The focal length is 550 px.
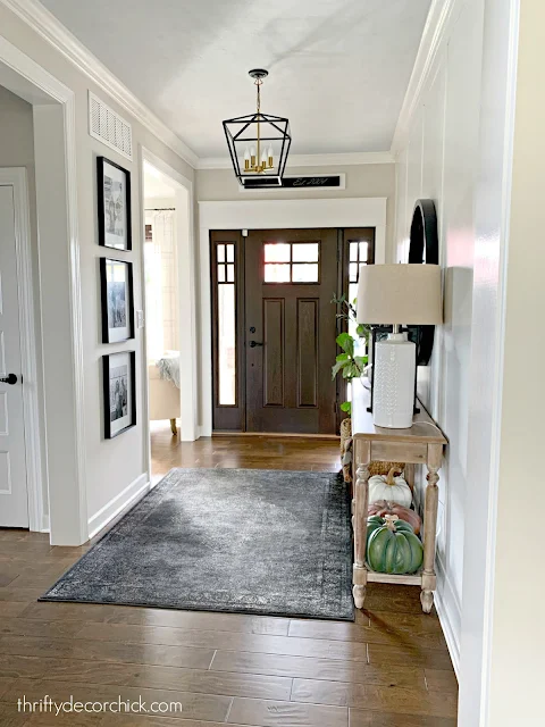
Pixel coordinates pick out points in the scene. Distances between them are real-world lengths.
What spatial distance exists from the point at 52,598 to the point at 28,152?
242 centimetres

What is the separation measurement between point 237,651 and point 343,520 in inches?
56.4

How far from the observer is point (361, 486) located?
2.42 meters

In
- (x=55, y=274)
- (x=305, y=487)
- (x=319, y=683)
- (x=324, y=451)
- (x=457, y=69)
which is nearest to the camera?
(x=319, y=683)

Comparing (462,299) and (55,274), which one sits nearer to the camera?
(462,299)

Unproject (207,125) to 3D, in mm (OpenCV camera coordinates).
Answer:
(-520, -1896, 4355)

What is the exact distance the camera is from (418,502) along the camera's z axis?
3.14 metres

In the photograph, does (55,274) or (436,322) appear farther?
(55,274)

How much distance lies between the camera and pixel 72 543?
10.2 ft

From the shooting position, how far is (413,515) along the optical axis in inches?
110

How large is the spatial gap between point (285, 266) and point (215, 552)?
332 cm

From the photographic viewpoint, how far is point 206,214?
555 centimetres

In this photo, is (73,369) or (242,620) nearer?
(242,620)

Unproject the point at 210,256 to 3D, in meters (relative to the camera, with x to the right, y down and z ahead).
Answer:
(-0.64, -1.11, 5.64)

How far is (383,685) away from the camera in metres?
1.93

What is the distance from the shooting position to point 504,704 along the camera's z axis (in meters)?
0.97

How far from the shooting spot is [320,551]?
118 inches

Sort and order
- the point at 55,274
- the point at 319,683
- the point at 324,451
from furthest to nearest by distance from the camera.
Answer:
the point at 324,451, the point at 55,274, the point at 319,683

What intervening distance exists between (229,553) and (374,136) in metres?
3.62

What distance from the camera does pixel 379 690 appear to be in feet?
6.26

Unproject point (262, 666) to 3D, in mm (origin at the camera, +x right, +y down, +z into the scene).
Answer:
(-36, 1128, 2037)

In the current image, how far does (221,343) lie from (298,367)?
844 mm

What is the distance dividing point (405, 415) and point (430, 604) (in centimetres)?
84
